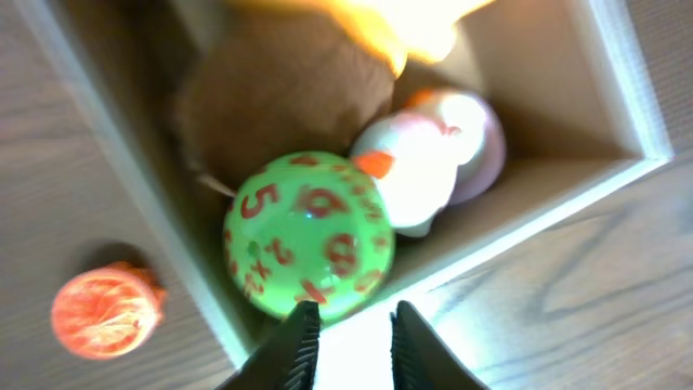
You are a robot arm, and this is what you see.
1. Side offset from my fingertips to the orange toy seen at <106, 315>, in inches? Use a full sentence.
For the fingers to line up with the orange toy seen at <106, 315>, the hand should shift 5 inches left.
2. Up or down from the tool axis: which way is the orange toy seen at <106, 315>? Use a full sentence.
In the tool frame, pointing straight at the orange toy seen at <106, 315> requires the gripper to move down.
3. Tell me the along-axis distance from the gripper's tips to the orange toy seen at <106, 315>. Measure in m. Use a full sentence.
Only counting the approach direction, the orange toy seen at <106, 315> is forward of the fingertip plane by 0.07 meters.
